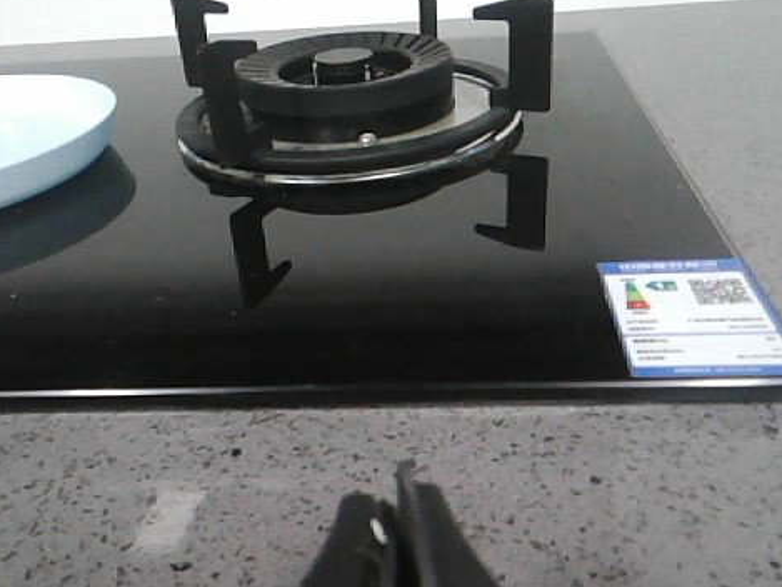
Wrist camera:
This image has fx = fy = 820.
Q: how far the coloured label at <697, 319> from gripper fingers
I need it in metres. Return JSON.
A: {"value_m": 0.163}
